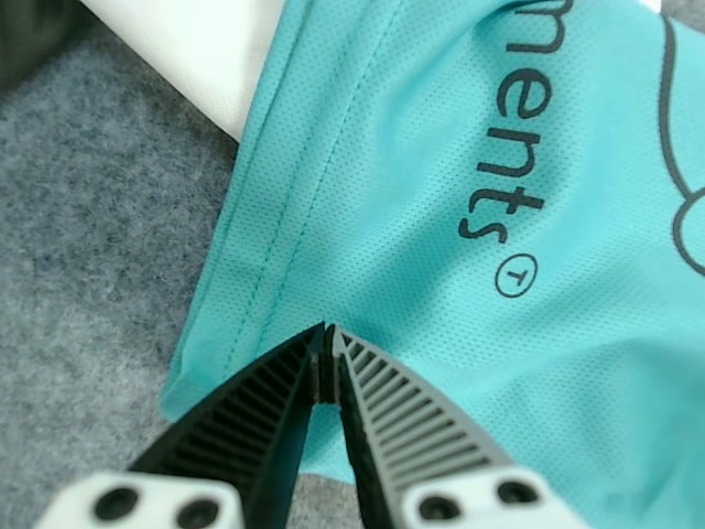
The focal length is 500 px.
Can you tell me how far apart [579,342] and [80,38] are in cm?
14.9

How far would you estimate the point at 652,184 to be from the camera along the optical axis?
12.8 cm

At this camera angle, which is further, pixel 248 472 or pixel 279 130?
pixel 279 130

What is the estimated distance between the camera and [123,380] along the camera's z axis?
0.444 feet

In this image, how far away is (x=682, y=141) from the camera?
124 mm

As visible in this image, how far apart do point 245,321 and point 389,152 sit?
5.5 cm

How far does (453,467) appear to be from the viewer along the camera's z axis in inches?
3.04

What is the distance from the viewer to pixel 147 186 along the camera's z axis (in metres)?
0.132

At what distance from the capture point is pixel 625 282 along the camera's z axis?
12.7cm

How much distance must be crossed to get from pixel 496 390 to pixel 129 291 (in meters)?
0.100

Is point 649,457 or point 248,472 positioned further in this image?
point 649,457

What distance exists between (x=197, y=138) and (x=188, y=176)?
0.010 metres

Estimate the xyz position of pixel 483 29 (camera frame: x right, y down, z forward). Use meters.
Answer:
(0.033, -0.054, 0.118)

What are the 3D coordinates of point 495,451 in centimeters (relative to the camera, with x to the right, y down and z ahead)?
(2.4, 3.0, 7.9)

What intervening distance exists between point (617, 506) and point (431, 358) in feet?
0.223

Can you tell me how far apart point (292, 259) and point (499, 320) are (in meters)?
0.054

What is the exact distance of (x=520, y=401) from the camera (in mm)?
132

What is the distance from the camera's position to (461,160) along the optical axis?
124 mm

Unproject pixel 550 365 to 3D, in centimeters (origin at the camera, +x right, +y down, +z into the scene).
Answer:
(5.4, 2.7, 13.1)

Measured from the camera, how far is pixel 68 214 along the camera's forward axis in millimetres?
131
